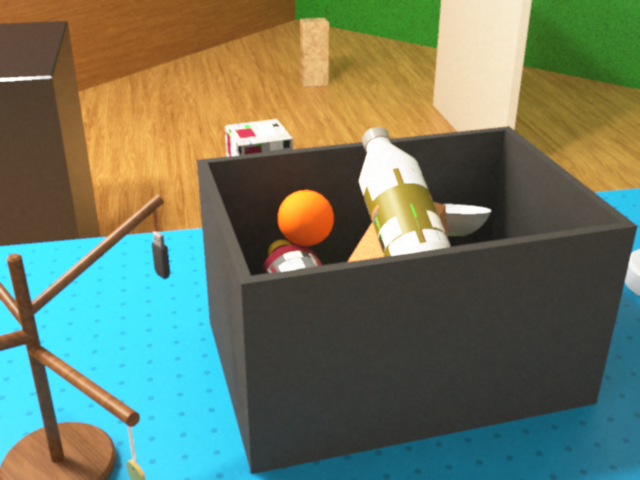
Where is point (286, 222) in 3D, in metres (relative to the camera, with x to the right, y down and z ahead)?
(-0.035, -0.019, 0.848)

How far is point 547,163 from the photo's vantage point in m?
0.879

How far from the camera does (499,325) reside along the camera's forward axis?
2.526 feet

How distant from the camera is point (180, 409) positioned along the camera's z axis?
85.6 cm

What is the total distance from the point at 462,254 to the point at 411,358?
11.6 centimetres

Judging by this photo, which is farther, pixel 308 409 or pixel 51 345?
pixel 51 345

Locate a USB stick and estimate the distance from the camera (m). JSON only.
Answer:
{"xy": [160, 256], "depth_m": 0.758}

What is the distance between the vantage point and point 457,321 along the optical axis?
0.753m

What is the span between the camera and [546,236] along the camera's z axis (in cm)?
73.8

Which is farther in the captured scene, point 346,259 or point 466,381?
point 346,259

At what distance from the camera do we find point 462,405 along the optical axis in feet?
2.657

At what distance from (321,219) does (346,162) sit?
0.107 m

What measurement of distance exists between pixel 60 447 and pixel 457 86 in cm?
293.2

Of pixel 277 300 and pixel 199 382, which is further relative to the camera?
pixel 199 382

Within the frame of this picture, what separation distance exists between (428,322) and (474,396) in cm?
11.8

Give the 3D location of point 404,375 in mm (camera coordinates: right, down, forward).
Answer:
(81, 130, 768)

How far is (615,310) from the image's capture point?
0.804m

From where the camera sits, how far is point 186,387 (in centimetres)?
88.7
